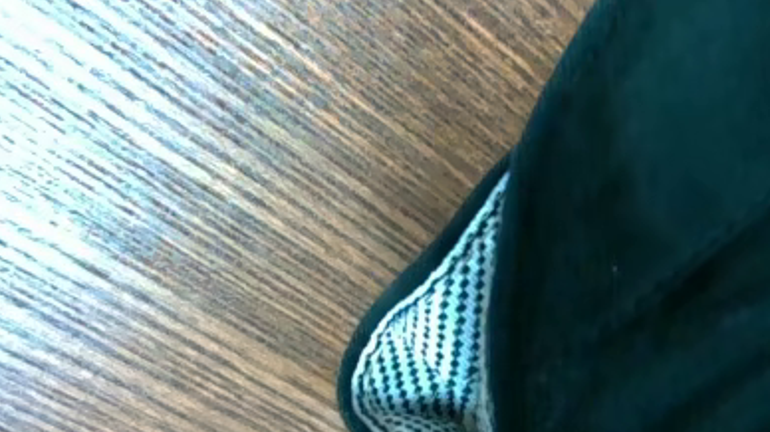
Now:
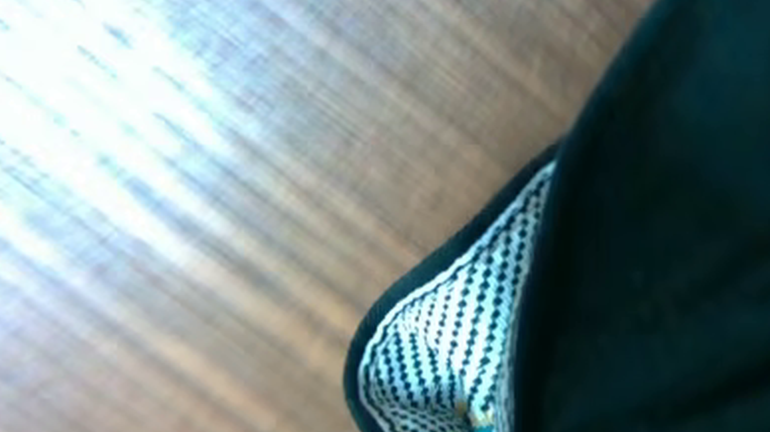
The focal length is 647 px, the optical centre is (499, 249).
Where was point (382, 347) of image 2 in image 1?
moved
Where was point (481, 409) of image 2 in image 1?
moved
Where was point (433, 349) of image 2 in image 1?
moved
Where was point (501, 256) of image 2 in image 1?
moved
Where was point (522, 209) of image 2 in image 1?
moved
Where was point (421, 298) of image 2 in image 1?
moved
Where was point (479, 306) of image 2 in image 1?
moved
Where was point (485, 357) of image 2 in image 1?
moved
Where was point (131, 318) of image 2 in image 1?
out of view
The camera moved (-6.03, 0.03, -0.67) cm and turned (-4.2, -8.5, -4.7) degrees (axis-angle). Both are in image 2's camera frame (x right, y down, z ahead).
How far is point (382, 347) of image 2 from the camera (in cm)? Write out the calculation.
Match in image 1: it moved, so can't triangulate
Depth by eye ≈ 8.4 cm
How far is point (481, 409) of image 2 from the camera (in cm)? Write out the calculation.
Match in image 1: it moved, so can't triangulate
Depth by eye ≈ 8.8 cm
